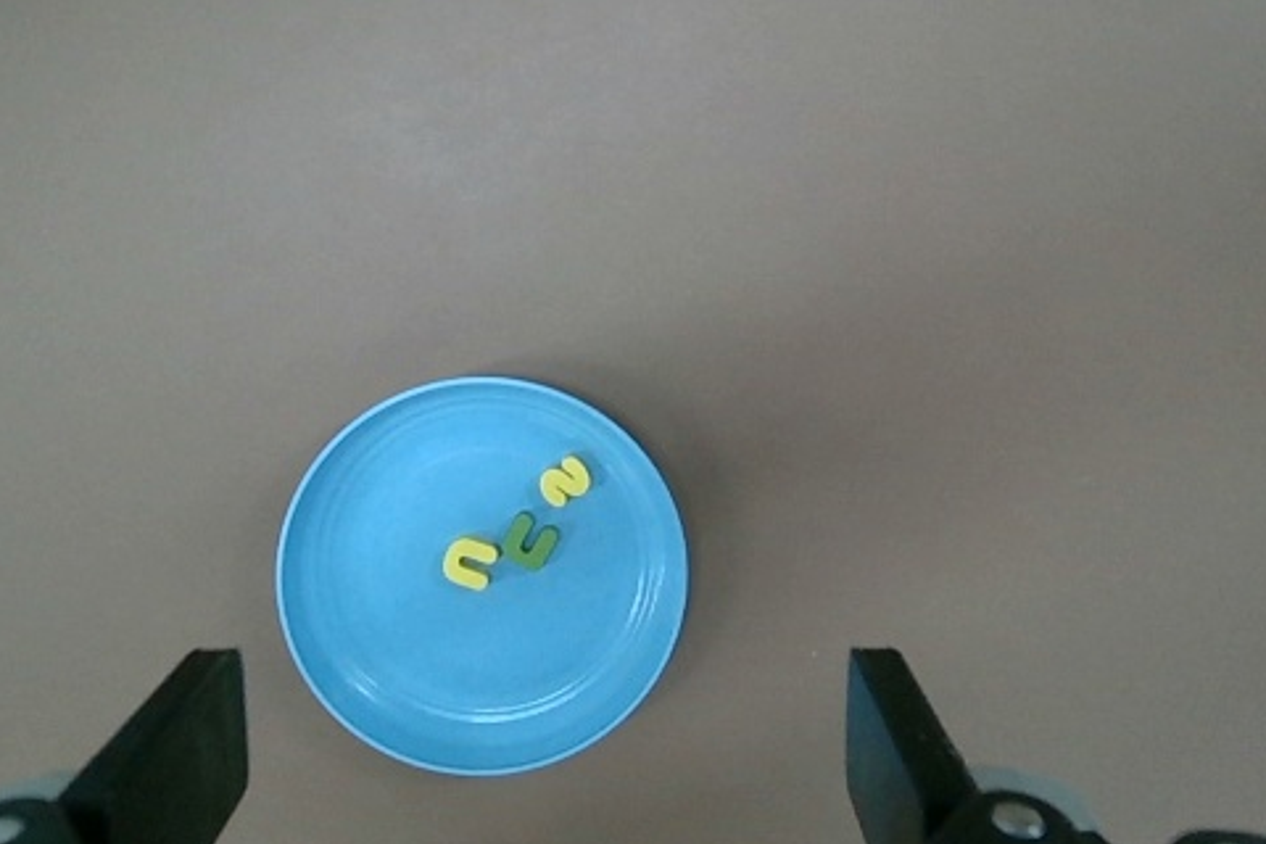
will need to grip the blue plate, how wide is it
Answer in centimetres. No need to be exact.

20 cm.

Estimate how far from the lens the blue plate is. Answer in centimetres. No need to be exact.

51 cm.

